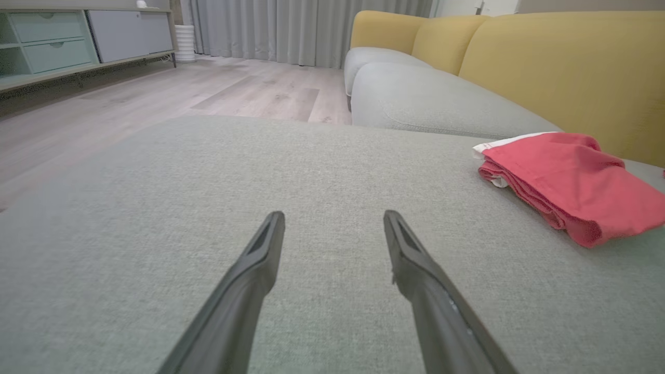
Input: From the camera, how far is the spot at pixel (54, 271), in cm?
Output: ~16.0 cm
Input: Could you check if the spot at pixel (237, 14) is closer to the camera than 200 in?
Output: yes
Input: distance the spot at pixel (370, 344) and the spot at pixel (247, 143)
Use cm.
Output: ~27.4 cm
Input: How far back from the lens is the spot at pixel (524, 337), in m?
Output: ~0.152 m
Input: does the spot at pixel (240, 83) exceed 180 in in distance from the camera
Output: no
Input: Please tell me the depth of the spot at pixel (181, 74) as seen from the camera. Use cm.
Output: ~229.5 cm
